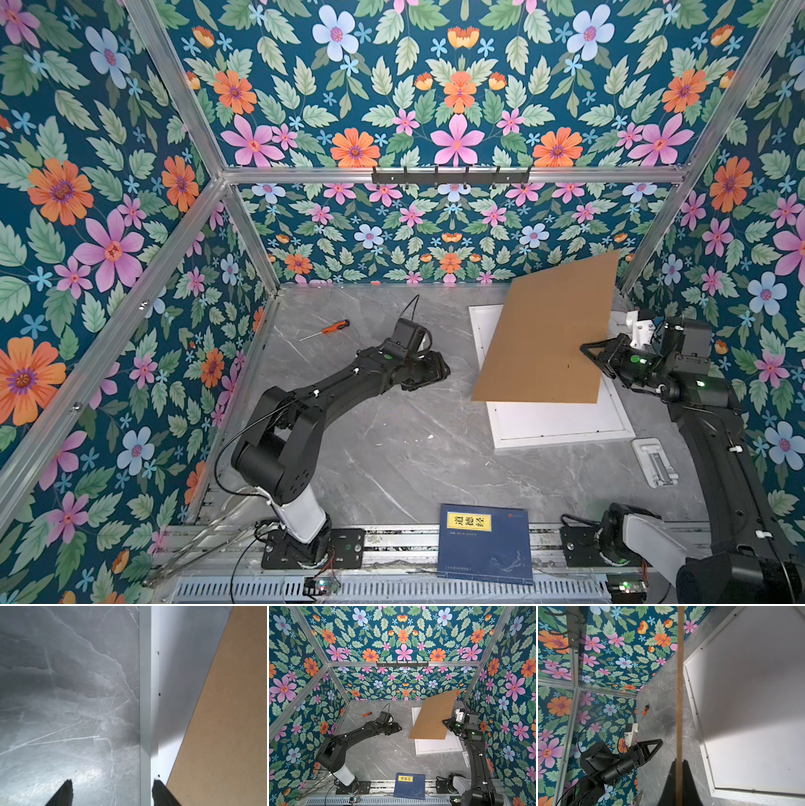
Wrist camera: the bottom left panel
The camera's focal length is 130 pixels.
Right or left: which way to slide the gripper toward the board located at (251, 715)?
A. left
B. right
B. right
Need depth of the board located at (251, 715) from the camera.
A. 267 mm
B. 132 mm
B. 132 mm
in gripper frame, up/down to the board located at (251, 715)?
A. up by 26 mm
B. down by 26 mm
A. up by 26 mm
